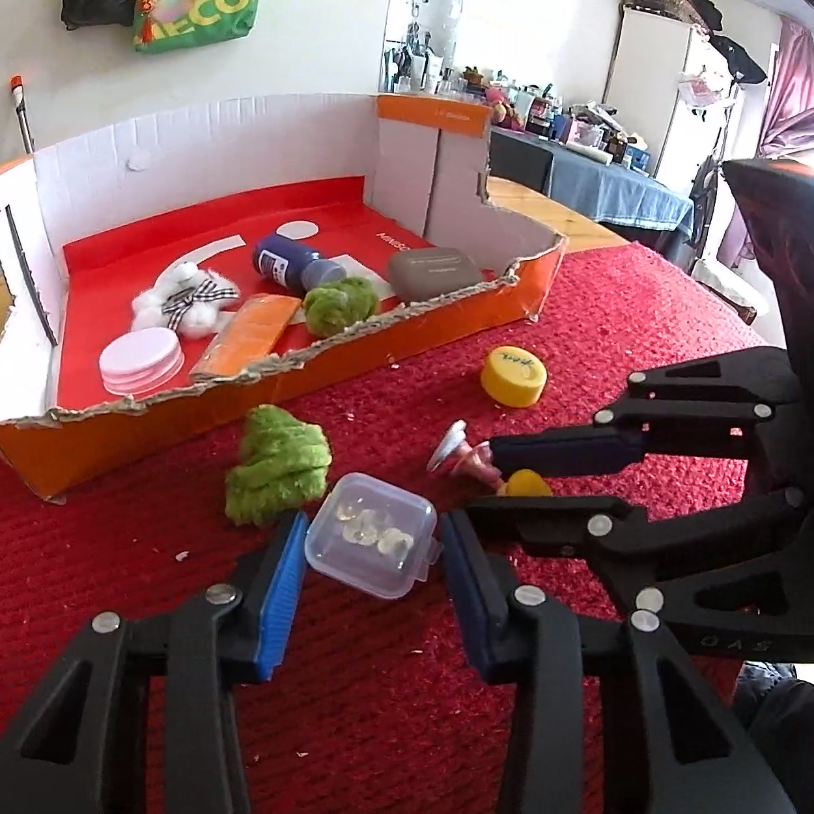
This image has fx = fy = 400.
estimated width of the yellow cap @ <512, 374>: 2.8 cm.
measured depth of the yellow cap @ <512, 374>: 16.7 cm.
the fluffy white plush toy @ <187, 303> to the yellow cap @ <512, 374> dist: 15.7 cm.
